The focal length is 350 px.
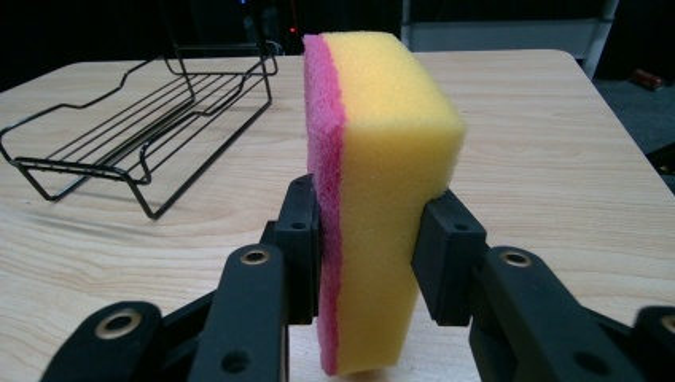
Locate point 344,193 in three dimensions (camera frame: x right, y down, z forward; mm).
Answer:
(2, 0, 79)

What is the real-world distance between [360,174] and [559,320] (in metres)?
0.045

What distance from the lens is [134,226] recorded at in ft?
0.805

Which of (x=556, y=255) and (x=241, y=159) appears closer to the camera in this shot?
(x=556, y=255)

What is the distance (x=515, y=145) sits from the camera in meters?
0.277

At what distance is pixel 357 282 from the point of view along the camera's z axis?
0.095 meters

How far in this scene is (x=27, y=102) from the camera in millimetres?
481

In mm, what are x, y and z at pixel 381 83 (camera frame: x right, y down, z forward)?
(11, -26, 84)

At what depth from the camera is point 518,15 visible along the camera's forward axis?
147.2 cm

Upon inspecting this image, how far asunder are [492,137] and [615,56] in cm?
213.6

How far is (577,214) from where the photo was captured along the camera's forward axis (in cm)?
21.3

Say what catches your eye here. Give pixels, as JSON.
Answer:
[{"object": "black wire rack", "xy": [136, 120]}]

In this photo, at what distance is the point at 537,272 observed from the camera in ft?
0.221

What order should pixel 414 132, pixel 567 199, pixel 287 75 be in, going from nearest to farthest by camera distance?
pixel 414 132
pixel 567 199
pixel 287 75

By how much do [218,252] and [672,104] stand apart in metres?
2.245

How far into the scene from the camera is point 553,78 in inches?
14.44

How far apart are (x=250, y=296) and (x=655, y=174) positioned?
0.962 feet

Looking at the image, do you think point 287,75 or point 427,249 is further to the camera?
point 287,75
